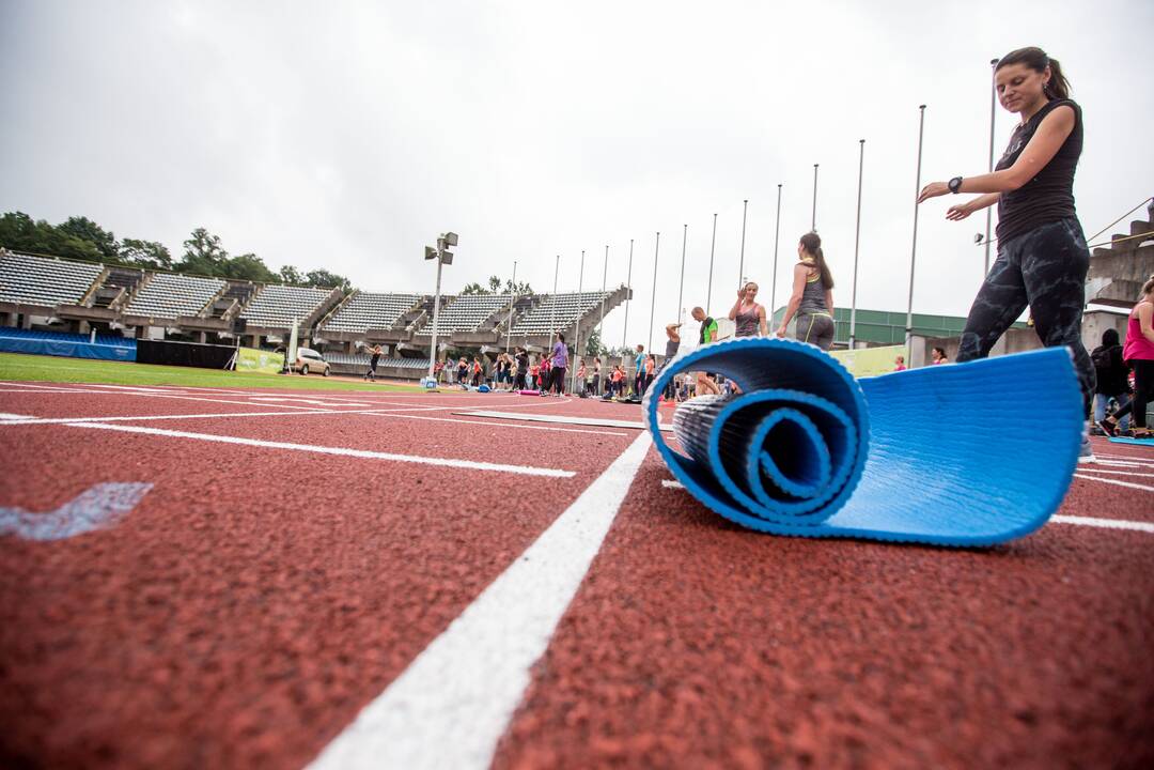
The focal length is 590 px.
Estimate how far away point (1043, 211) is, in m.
2.376
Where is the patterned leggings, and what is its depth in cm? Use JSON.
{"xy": [1038, 289], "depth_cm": 237.9}
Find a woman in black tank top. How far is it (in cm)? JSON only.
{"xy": [1032, 217], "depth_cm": 240.2}
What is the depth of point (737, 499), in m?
1.534
